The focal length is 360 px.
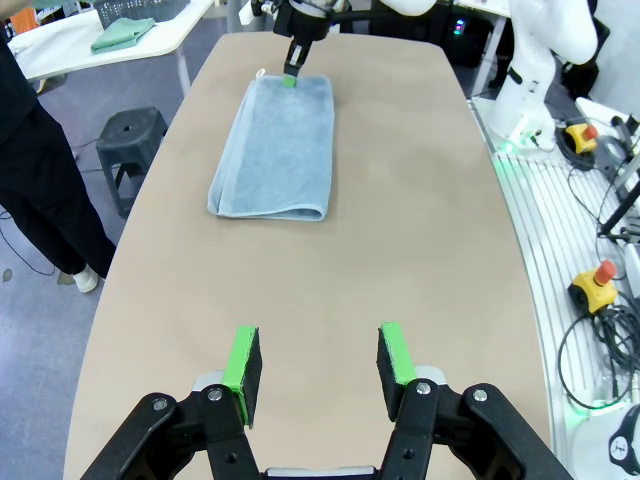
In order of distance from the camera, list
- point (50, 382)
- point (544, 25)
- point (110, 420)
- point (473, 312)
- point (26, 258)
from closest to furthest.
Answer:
point (110, 420)
point (473, 312)
point (544, 25)
point (50, 382)
point (26, 258)

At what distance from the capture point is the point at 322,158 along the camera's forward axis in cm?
57.7

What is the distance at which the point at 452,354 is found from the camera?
1.338ft

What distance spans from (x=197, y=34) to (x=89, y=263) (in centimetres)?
248.1

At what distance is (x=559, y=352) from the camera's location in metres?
0.542

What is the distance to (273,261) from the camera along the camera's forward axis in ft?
1.547

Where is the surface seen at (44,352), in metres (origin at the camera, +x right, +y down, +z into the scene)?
(-1.193, 0.459, 1.209)

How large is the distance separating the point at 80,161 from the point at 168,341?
2.004 meters

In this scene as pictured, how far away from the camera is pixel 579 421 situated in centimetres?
46.3

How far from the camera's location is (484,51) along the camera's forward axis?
6.368 feet

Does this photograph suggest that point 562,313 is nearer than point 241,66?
Yes

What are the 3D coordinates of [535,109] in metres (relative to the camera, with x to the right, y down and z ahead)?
(0.550, -0.348, 0.759)

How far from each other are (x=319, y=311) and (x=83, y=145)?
2221mm

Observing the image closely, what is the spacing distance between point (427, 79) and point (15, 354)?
1905 mm

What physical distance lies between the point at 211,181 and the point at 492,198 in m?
0.456

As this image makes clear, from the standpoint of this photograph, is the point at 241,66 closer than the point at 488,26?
Yes

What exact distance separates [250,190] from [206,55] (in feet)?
8.291

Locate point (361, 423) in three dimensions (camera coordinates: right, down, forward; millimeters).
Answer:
(47, 193, 363)

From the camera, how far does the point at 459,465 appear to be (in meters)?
0.332

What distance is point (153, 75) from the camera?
2.329m

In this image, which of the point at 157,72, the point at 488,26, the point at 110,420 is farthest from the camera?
the point at 157,72

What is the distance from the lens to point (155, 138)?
4.478 feet
